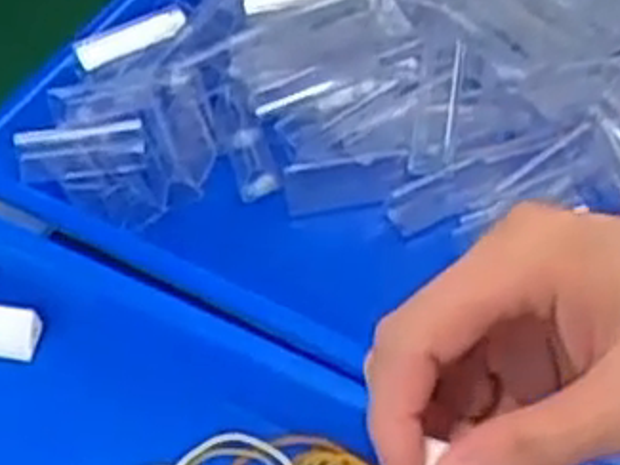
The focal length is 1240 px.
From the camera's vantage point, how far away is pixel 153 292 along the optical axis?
1.573 ft

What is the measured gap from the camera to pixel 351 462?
443 millimetres

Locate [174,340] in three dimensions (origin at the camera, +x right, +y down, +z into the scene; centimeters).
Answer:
(-5.2, 4.1, 47.5)

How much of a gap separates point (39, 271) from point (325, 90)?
14.2 centimetres

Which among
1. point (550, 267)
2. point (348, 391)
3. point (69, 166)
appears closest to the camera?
point (550, 267)

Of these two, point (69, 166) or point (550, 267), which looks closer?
point (550, 267)

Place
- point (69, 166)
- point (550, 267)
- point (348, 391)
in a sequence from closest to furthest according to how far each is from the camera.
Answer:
point (550, 267) → point (348, 391) → point (69, 166)

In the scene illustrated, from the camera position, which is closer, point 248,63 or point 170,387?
point 170,387

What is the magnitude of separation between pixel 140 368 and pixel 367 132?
142mm

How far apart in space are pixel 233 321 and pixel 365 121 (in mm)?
114

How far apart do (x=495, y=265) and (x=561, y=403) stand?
40mm

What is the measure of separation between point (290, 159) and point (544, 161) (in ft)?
0.347

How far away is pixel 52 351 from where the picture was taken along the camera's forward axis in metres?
0.493

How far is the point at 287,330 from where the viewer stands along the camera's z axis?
0.470 meters

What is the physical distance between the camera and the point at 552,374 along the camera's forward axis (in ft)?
1.236

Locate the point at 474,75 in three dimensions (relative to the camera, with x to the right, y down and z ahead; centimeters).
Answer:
(7.0, -6.7, 53.5)

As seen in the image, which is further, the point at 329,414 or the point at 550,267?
the point at 329,414

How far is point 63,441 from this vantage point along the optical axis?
0.473 m

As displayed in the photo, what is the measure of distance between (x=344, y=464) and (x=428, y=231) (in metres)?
0.121

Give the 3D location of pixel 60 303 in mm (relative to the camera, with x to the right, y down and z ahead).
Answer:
(-100, 29, 498)

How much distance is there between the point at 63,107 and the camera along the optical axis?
54.5 cm

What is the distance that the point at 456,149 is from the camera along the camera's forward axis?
527 millimetres

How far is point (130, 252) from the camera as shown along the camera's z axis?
19.50 inches
